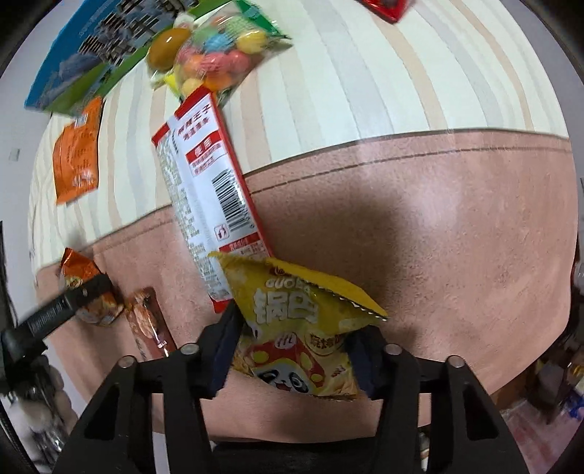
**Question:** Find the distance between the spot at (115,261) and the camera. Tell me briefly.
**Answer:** From the lens, the spot at (115,261) is about 0.172 m away.

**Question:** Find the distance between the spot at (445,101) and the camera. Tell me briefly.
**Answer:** From the lens, the spot at (445,101) is about 0.084 m away.

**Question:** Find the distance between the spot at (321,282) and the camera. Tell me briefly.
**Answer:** From the lens, the spot at (321,282) is about 0.081 m away.

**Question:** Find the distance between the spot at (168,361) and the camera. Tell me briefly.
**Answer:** From the lens, the spot at (168,361) is about 0.063 m away.

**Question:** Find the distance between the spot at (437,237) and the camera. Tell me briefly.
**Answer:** From the lens, the spot at (437,237) is about 0.102 m away.

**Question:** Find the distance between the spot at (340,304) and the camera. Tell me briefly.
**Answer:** From the lens, the spot at (340,304) is about 0.082 m away.

